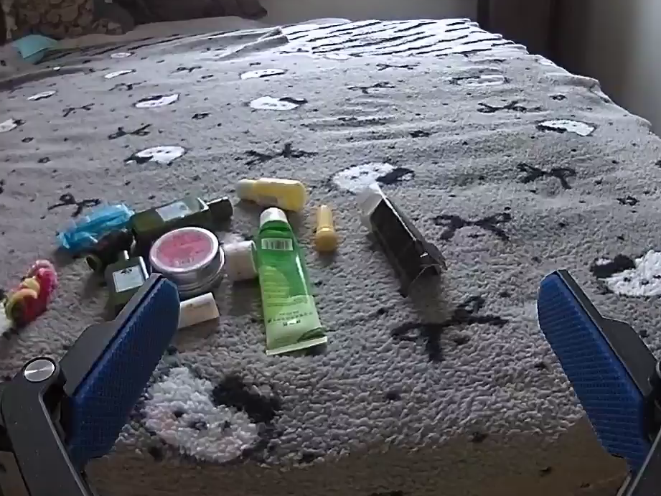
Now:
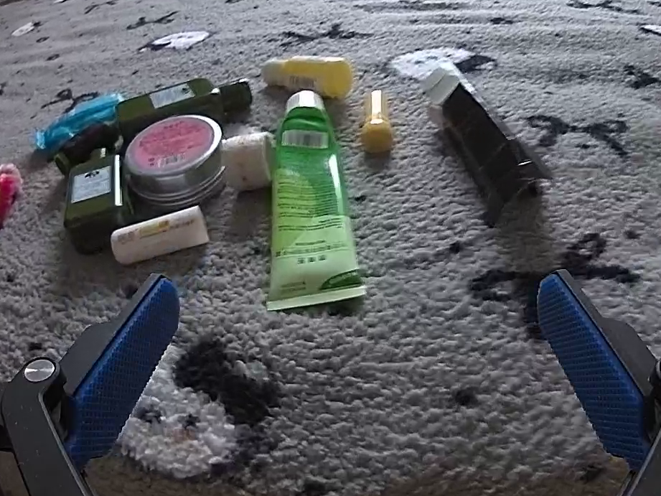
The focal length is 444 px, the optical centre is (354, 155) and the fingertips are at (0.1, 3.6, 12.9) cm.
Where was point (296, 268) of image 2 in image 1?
[282, 329]
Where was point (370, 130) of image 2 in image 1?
[321, 235]
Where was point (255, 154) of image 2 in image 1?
[245, 257]
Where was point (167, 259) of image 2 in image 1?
[192, 328]
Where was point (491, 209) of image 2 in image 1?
[403, 285]
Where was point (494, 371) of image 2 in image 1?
[409, 380]
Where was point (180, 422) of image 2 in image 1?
[219, 426]
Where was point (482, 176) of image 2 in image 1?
[398, 264]
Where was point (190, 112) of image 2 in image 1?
[190, 224]
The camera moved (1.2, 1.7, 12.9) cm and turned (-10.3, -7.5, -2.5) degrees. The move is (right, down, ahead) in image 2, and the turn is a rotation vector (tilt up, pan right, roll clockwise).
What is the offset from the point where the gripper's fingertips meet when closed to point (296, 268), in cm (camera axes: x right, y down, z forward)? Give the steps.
Match in image 1: (282, 329)
Lens distortion: too large to triangulate
Estimated depth ≈ 20.4 cm
Right of the camera = (x − centre x) × depth / focal length = (296 − 354) × 20.4 / 444 = -2.7 cm
Down from the camera = (y − centre y) × depth / focal length = (268 − 155) × 20.4 / 444 = 5.2 cm
Offset = (right, down, depth) − fingertips = (-2.7, 5.2, 20.4) − (0.1, 3.6, 12.9) = (-2.8, 1.6, 7.5) cm
Between the fingers? no
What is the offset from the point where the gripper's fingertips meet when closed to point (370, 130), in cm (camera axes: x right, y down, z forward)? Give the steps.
Match in image 1: (321, 235)
Lens distortion: too large to triangulate
Estimated depth ≈ 28.7 cm
Right of the camera = (x − centre x) × depth / focal length = (370 − 354) × 28.7 / 444 = 1.0 cm
Down from the camera = (y − centre y) × depth / focal length = (130 − 155) × 28.7 / 444 = -1.6 cm
Offset = (right, down, depth) − fingertips = (1.0, -1.6, 28.7) − (0.1, 3.6, 12.9) = (0.9, -5.2, 15.8) cm
Between the fingers? no
